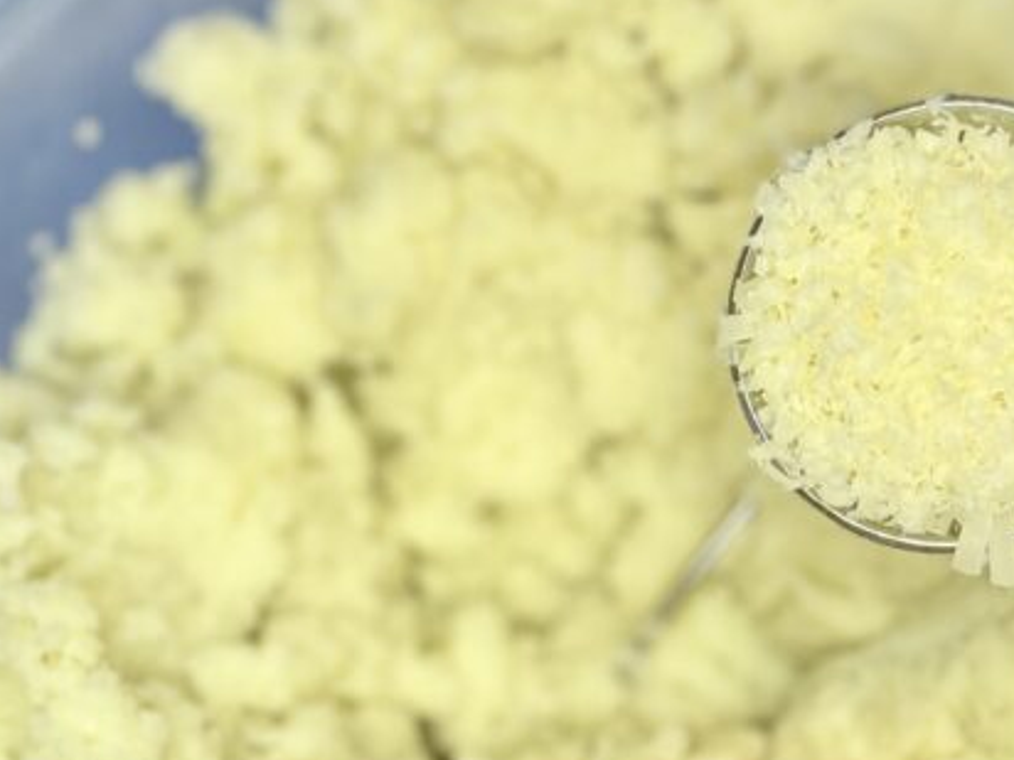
Query: The mashed potato located at (449, 721) is how far from the camera?
A: 8.4 inches B: 33.6 inches C: 16.8 inches D: 67.4 inches
Result: C
